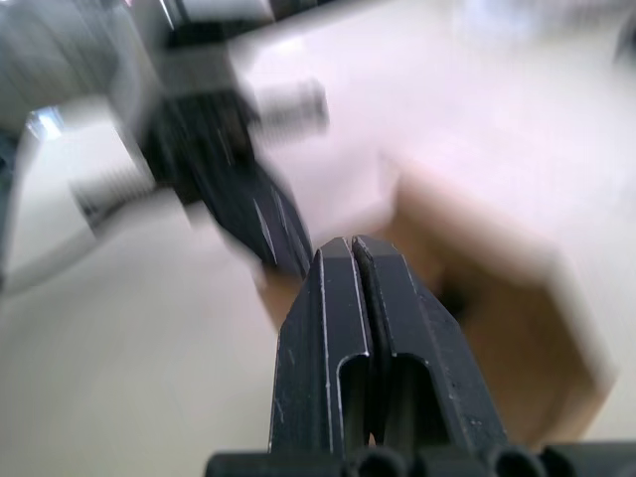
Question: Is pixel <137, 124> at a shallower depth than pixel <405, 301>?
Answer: no

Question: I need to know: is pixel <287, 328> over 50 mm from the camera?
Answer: yes

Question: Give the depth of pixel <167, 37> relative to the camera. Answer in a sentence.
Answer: In camera coordinates, pixel <167, 37> has a depth of 146 mm.

